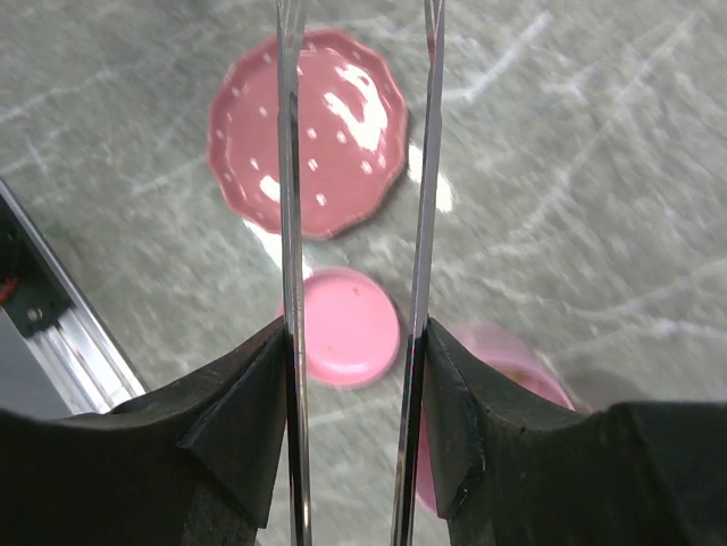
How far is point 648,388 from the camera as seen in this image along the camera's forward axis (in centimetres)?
38.0

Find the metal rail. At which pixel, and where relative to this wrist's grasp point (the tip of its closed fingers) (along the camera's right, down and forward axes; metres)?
[68,340], offset (-0.332, 0.059, 0.343)

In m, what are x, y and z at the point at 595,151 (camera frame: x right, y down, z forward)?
(0.195, -0.103, 0.386)

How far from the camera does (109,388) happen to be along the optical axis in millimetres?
483

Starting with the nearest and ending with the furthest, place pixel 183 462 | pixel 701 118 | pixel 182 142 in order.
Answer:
pixel 183 462 < pixel 701 118 < pixel 182 142

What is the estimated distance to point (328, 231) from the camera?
16.03 inches

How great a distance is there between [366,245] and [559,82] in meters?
0.225

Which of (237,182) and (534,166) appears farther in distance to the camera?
(237,182)

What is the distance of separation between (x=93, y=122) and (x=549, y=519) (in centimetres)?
57.4

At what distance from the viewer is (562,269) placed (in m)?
0.393

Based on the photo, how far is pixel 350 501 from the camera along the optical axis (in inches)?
17.02

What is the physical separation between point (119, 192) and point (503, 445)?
20.62 inches

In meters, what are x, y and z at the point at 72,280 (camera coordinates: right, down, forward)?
(-0.332, 0.011, 0.491)

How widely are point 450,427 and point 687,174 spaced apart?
394mm

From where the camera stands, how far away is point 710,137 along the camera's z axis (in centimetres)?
36.9

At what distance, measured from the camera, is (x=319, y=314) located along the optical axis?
1.395ft

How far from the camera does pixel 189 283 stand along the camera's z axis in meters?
0.463

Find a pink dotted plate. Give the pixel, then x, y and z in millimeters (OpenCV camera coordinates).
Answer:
[310, 131], at (-59, -133, 426)

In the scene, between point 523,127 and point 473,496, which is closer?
point 473,496
